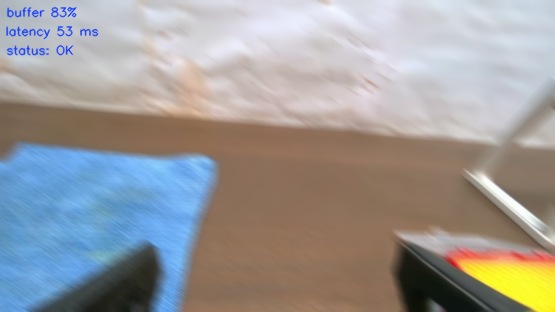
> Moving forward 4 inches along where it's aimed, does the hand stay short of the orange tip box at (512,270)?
Yep
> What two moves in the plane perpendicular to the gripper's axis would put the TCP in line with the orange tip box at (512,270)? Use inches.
right by 8.7, then down by 5.5
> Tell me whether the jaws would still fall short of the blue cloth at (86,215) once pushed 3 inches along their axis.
Yep
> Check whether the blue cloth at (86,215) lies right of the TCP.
Nope
